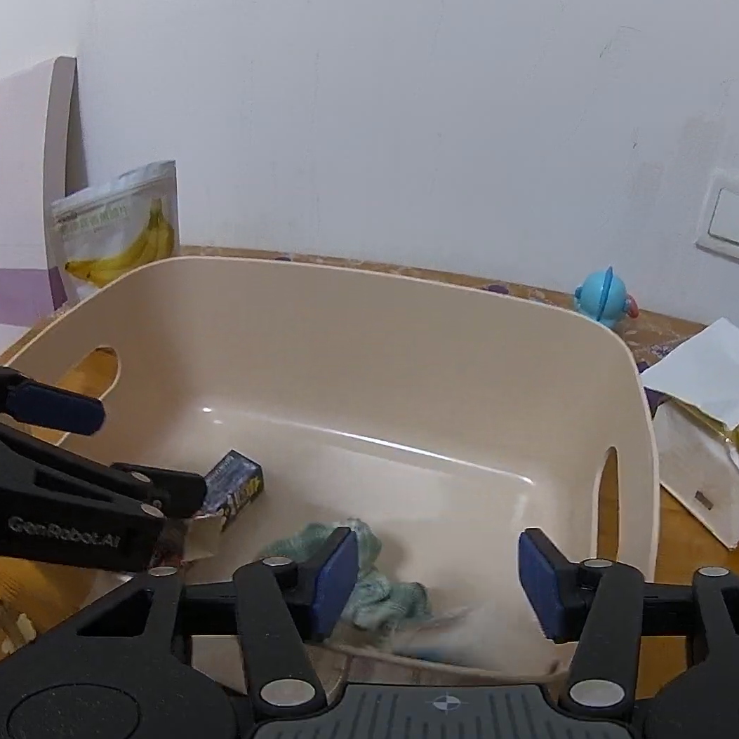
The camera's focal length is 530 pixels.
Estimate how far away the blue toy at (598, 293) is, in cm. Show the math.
Actual size: about 5.0 cm
Edge pixels: (587, 276), (616, 322)
Size in the image = sqrt((616 - 587)^2 + (322 - 276)^2) = 54 px
Depth = focal length * actual size / size in the image = 530 * 5.0 / 54 = 49.1 cm
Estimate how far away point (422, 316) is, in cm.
29.3
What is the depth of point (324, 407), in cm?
34.4
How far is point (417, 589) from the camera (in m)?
0.25
